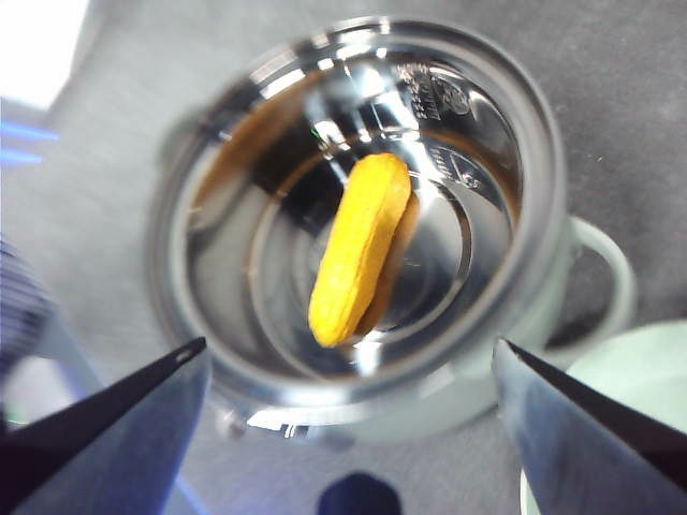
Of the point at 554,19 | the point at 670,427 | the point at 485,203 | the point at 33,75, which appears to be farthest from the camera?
the point at 33,75

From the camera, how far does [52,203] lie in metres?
0.542

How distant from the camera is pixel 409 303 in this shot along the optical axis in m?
0.322

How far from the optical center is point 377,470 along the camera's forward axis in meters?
0.329

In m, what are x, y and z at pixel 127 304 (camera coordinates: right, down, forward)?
(-0.209, 0.045, 0.451)

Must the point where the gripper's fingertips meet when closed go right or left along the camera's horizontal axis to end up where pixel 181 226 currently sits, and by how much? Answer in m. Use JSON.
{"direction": "left", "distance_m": 0.098}

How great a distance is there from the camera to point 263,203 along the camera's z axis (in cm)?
33.7

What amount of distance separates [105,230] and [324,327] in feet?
1.061

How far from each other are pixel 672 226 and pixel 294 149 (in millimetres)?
255

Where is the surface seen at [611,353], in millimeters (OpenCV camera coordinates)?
(152, 57, 285)

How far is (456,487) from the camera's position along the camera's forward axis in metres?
0.309

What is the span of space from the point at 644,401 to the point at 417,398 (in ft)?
0.545

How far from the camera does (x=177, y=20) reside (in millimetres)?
595

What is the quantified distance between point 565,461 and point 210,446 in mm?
334

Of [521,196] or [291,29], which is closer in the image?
[521,196]

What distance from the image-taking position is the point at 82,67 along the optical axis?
62.2 cm

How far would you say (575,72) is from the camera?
1.260 feet

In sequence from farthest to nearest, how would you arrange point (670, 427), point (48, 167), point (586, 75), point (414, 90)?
1. point (48, 167)
2. point (586, 75)
3. point (414, 90)
4. point (670, 427)

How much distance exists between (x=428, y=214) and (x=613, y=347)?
0.141 m

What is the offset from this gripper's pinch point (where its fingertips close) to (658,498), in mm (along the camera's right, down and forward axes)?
(46, 10, -62)

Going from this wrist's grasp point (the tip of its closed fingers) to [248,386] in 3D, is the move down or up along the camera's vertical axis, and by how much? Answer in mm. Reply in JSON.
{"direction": "down", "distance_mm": 37}

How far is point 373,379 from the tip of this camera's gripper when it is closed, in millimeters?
86

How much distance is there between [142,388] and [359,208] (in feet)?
0.699

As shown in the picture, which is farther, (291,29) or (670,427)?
(291,29)

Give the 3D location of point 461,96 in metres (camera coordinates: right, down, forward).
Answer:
(0.060, -0.089, 0.269)

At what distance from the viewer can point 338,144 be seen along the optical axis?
0.333 m

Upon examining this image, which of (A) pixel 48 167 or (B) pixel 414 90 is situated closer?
(B) pixel 414 90
